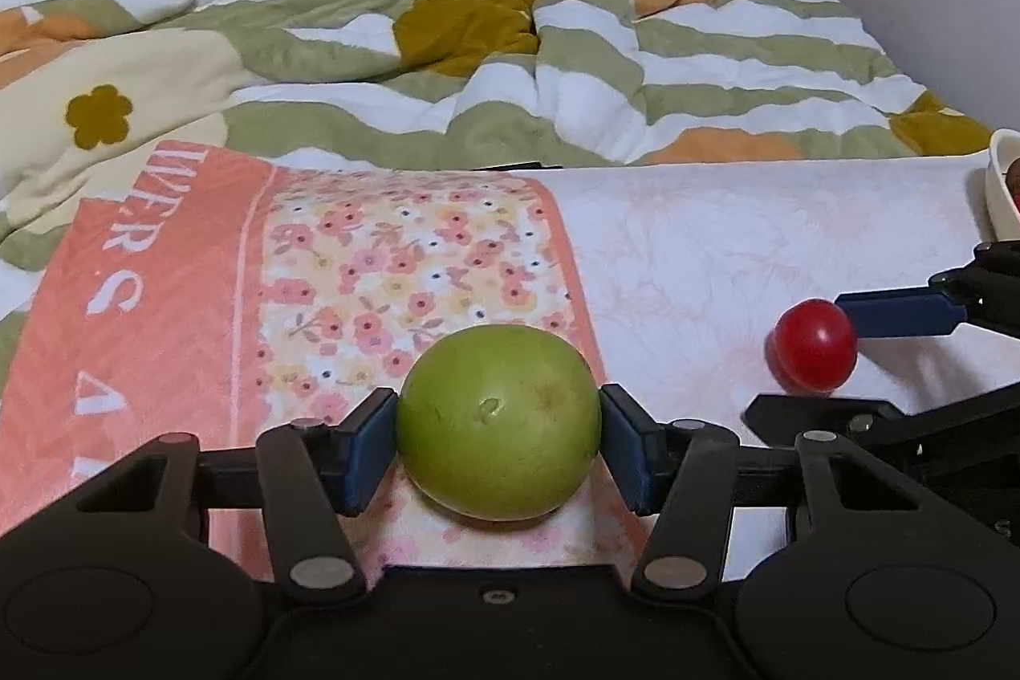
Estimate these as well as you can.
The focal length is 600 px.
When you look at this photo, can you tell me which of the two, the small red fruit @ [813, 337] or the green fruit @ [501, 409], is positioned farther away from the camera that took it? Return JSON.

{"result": "small red fruit"}

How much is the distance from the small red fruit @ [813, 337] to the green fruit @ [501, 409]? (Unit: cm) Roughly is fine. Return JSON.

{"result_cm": 12}

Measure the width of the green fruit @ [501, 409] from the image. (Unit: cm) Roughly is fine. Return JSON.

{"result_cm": 5}

